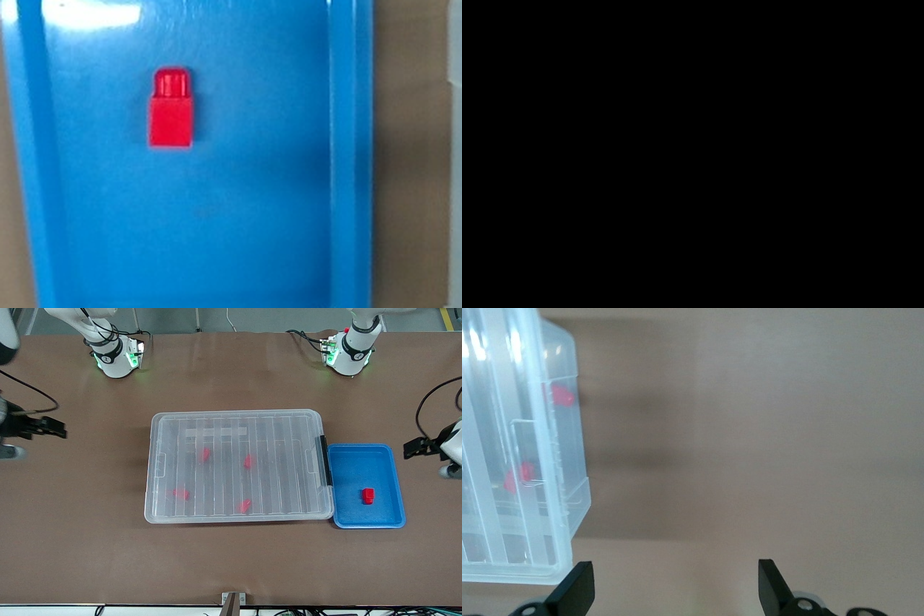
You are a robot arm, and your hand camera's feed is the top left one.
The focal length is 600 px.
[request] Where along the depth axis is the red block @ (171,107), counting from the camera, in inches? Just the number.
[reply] 17.3
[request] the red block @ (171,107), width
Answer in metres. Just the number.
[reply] 0.033
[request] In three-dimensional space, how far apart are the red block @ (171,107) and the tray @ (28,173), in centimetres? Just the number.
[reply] 12.4
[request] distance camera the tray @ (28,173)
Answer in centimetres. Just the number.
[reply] 46.2
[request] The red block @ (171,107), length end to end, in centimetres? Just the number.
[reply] 6.0
